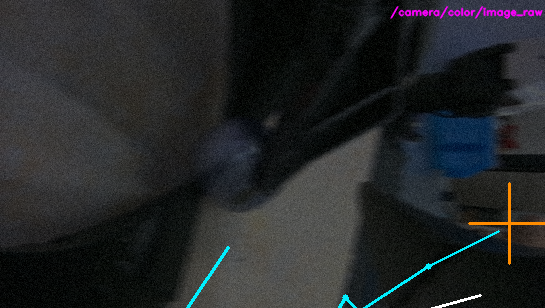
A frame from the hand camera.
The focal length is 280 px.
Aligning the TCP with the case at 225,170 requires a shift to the left.
